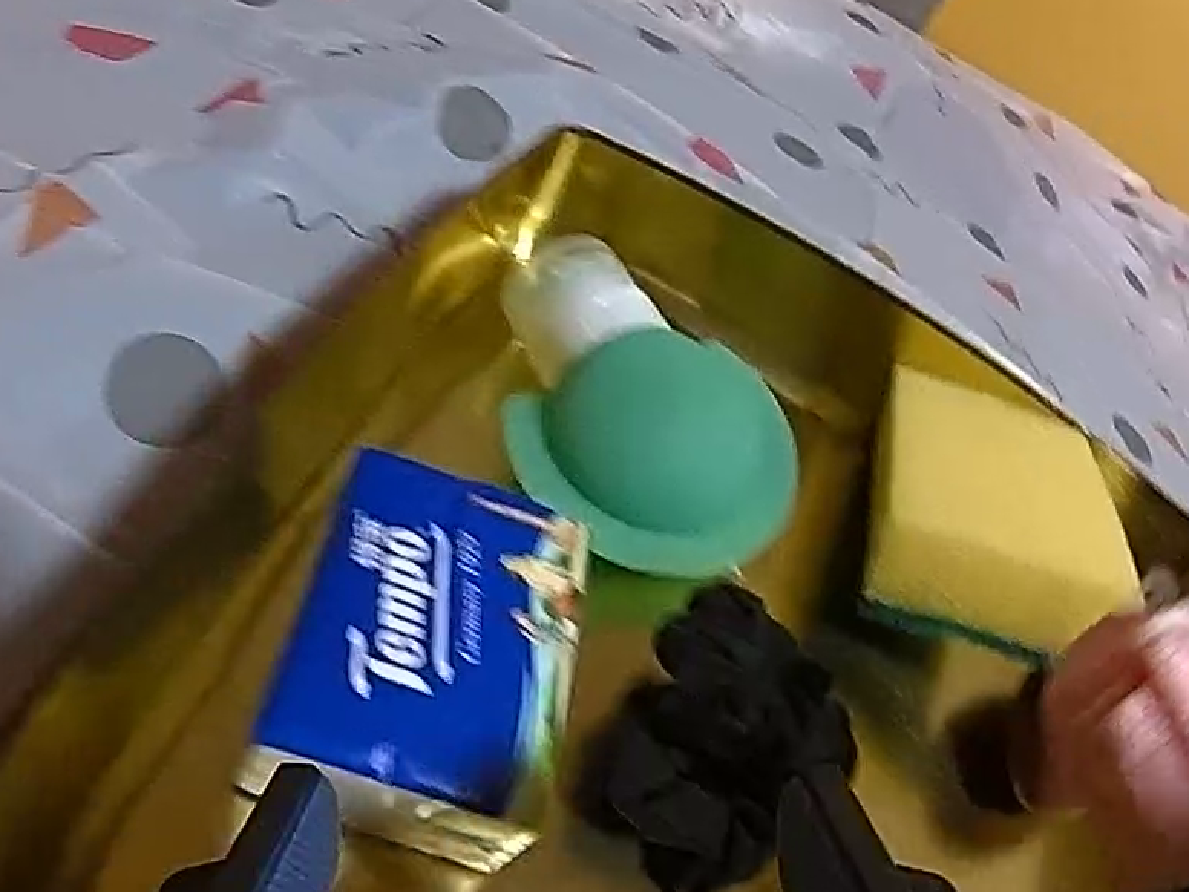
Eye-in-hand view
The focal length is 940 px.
If this photo were rotated 90 degrees clockwise, would the black scrunchie end up above or below the yellow sponge?
above
To get the yellow sponge sliding toward the black scrunchie, which side of it do I hit, right or left, camera view?
right
If you spun the picture half a turn, which of the yellow sponge or the black scrunchie would sit lower in the frame?
the yellow sponge
Counting pixel rows from the top of the image, which of the yellow sponge or the black scrunchie has the higher row index?
the black scrunchie
